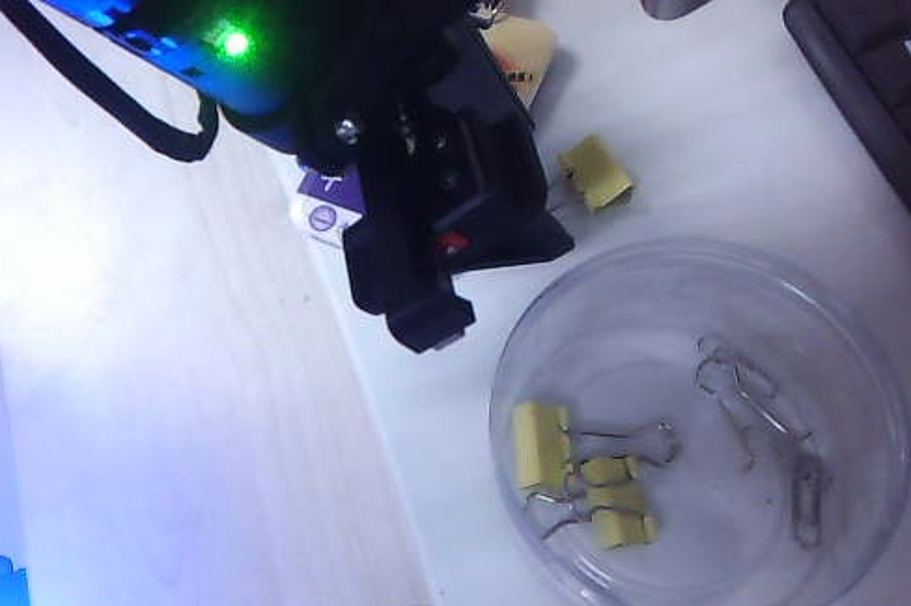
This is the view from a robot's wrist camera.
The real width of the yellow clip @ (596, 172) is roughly 0.017m.
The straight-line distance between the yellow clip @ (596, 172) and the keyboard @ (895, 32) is 0.110m.
